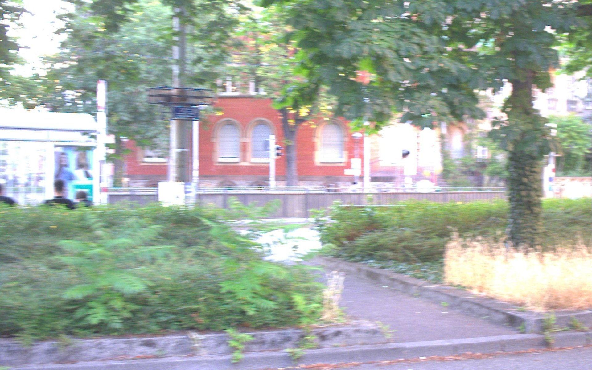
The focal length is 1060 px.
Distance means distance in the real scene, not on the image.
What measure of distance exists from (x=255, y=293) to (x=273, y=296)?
211 millimetres

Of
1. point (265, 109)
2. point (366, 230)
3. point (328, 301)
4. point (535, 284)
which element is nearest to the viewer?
point (328, 301)

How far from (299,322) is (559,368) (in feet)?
7.15

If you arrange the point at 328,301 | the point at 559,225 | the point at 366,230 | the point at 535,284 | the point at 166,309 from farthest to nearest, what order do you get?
the point at 559,225
the point at 366,230
the point at 535,284
the point at 328,301
the point at 166,309

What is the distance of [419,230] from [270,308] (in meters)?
6.81

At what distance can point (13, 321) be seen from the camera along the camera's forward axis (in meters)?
8.40

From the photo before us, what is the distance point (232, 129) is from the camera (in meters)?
64.2

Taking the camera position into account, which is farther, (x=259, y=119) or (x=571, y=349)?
(x=259, y=119)

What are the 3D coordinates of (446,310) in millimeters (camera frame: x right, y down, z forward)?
(1627, 1366, 11288)

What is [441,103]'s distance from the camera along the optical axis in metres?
10.8

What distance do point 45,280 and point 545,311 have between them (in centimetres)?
479

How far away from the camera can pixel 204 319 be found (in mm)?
8631

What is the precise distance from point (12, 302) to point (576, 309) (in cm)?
544

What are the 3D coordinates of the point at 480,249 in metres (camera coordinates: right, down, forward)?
(2.18, 0.80, 12.35)

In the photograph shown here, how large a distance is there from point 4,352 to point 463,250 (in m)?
6.17

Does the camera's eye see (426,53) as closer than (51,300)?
No

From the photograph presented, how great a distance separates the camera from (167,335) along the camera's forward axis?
8509 mm

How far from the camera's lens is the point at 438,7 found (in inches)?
445

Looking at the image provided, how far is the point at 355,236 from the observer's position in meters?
15.7

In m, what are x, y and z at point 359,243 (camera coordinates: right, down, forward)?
(0.98, 0.92, 15.72)

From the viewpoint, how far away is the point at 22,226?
12142 millimetres

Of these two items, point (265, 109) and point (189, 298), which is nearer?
point (189, 298)

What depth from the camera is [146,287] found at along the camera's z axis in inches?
321
